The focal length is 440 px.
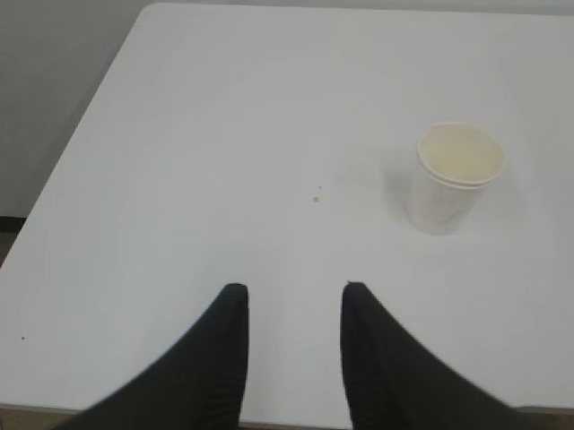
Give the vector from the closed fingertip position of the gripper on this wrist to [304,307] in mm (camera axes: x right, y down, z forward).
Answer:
(13, 60, 256)

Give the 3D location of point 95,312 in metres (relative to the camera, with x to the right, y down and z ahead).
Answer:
(-0.163, 0.095, 0.378)

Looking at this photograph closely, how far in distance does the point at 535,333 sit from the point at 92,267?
38.4 centimetres

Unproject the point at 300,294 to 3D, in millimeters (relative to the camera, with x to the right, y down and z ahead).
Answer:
(11, 82, 385)

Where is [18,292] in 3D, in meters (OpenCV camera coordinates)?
(-0.236, 0.081, 0.392)

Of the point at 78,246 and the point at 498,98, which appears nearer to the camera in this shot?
the point at 78,246

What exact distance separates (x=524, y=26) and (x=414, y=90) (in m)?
0.23

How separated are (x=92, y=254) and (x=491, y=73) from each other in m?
0.52

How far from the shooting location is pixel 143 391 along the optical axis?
7.1 centimetres

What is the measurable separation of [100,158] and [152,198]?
0.09 m

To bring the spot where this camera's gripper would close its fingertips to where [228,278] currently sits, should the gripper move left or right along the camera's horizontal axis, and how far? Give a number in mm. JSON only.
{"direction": "left", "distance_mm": 55}

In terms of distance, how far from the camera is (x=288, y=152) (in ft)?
1.62

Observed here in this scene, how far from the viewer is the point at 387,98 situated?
1.796ft

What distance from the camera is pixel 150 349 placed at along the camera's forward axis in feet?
1.17

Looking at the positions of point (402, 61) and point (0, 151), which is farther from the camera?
point (0, 151)

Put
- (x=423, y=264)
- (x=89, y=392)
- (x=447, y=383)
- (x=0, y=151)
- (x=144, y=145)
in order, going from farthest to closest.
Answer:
(x=0, y=151) > (x=144, y=145) > (x=423, y=264) > (x=89, y=392) > (x=447, y=383)

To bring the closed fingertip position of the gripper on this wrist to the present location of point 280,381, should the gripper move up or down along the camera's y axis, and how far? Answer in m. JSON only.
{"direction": "down", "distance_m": 0.107}

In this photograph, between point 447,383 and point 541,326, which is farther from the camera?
point 541,326

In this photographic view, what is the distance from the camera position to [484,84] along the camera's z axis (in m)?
0.56

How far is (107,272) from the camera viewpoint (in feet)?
1.32

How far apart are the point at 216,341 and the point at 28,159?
103.7cm

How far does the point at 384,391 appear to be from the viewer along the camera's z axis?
2.92 inches

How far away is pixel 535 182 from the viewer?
46.0cm

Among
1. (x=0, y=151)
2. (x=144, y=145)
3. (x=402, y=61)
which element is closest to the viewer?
(x=144, y=145)

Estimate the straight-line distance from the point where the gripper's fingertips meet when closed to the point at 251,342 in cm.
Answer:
25.5

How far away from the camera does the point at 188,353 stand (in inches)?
3.27

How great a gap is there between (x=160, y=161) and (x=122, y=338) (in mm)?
200
